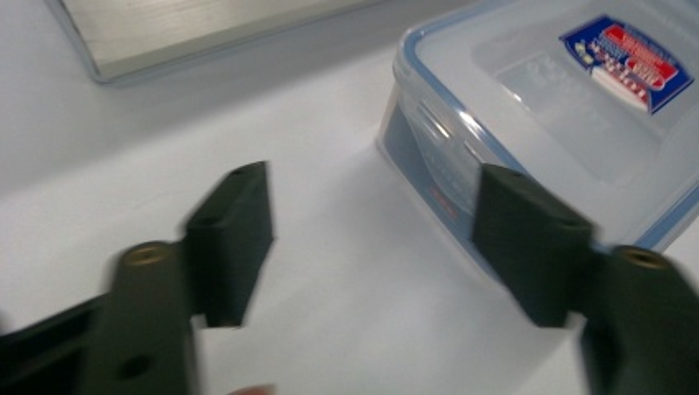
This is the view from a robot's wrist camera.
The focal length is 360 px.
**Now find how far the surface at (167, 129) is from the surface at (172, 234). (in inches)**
Around 2.4 in.

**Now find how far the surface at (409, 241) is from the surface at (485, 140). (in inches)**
Around 2.7 in.

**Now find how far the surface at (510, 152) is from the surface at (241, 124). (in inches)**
Around 5.4 in.

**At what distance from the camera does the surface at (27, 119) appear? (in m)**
Estimated at 0.176 m.

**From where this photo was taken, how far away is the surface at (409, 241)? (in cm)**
It's 17.9 cm away.

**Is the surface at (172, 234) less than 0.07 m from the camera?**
No

